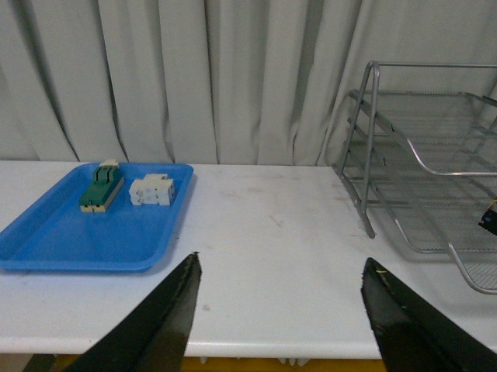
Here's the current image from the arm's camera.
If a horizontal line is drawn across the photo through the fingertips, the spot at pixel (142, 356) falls below it.
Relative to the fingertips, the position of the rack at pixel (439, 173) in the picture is higher.
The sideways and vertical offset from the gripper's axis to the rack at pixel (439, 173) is 233 mm to the right and 106 mm down.
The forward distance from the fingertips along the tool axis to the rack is 269 mm.
